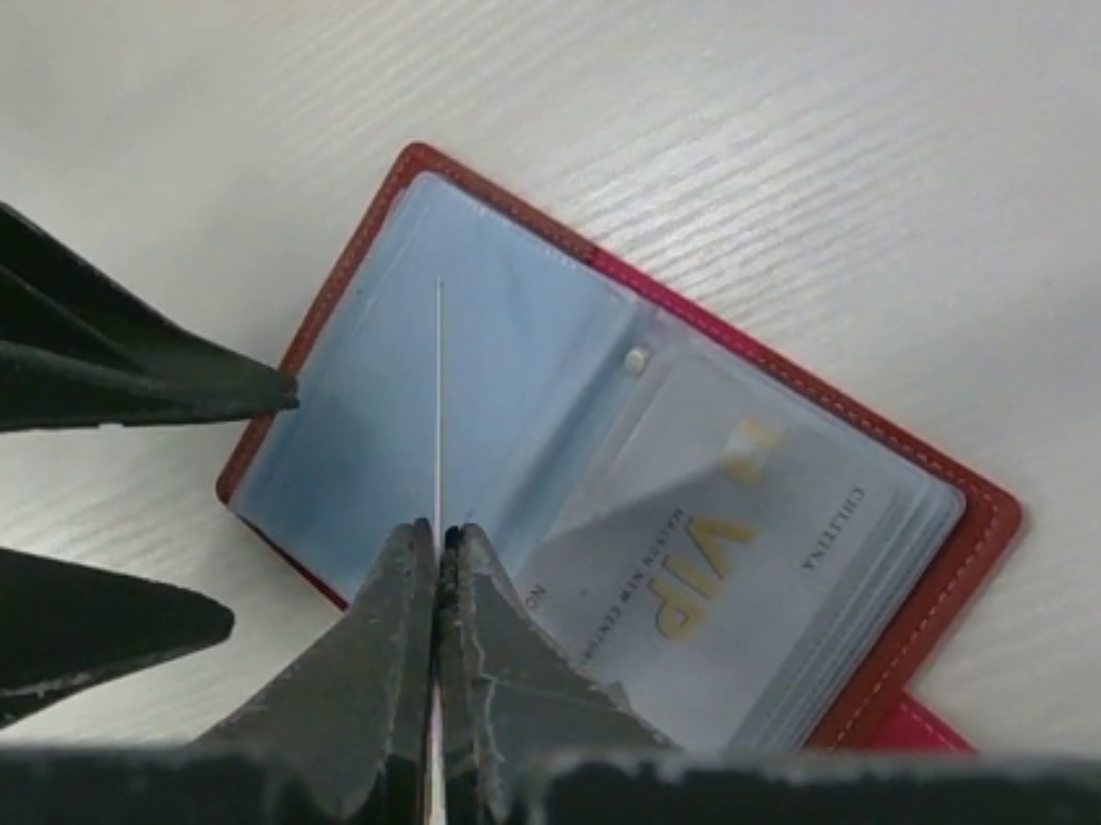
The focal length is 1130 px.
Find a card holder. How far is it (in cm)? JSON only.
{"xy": [750, 545], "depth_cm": 21.9}
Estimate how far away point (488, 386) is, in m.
0.253
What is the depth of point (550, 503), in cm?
24.2
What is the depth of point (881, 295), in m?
0.222
